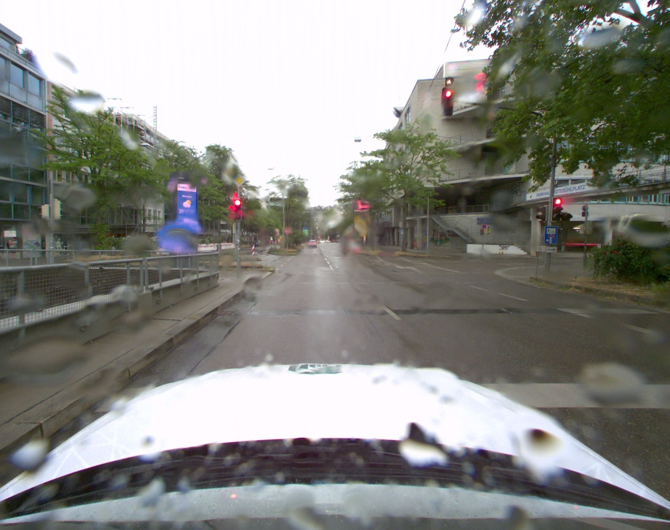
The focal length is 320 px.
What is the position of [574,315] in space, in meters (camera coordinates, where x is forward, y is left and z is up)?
(7.14, -4.89, -0.99)

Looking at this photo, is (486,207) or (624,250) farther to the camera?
(486,207)

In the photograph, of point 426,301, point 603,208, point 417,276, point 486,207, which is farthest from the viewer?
point 486,207

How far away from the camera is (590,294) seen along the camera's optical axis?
9.69m

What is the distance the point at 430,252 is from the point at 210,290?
3352 centimetres

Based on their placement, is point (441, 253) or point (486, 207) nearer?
point (441, 253)

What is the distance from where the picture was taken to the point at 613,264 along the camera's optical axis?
1064cm

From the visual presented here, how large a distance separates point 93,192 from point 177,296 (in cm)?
2480

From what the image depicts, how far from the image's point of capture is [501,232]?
38.9 m

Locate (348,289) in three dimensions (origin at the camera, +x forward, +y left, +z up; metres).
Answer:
(10.86, -0.43, -0.79)

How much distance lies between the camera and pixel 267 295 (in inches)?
371

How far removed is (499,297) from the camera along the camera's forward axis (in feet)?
31.0

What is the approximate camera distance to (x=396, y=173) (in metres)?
30.3

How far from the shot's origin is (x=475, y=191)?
1868 inches

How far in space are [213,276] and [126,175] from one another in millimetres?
21265

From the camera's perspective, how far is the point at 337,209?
4165 cm

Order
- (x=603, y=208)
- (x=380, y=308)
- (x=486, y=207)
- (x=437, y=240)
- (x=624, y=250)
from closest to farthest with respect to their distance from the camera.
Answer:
1. (x=380, y=308)
2. (x=624, y=250)
3. (x=603, y=208)
4. (x=486, y=207)
5. (x=437, y=240)

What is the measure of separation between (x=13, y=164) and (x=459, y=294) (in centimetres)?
3280

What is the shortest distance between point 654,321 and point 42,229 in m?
37.5

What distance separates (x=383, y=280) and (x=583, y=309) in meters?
6.57

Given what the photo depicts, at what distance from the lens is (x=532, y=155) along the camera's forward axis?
1430 cm

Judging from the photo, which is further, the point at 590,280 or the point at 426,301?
the point at 590,280

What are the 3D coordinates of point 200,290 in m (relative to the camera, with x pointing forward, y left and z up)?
(8.77, 3.76, -0.68)
